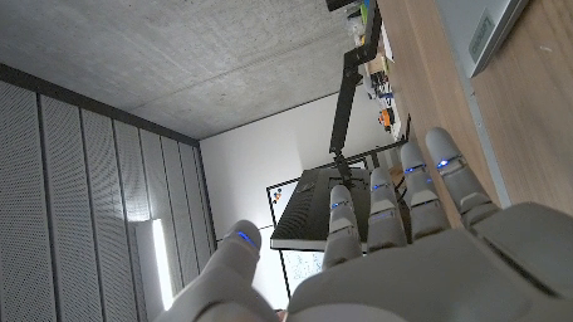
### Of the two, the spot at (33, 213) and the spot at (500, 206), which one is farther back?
the spot at (33, 213)

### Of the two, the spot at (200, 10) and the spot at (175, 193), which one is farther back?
the spot at (175, 193)

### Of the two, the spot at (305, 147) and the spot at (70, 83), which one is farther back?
the spot at (305, 147)

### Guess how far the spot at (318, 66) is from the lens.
194 cm

